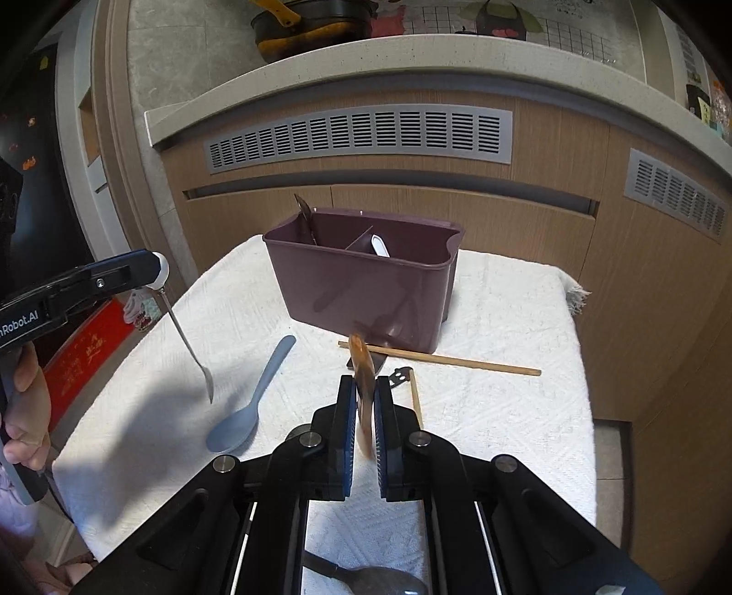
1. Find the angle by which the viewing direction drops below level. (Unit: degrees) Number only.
37
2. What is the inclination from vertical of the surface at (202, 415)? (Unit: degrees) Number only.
90
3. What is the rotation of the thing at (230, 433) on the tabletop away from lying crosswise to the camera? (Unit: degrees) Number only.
69
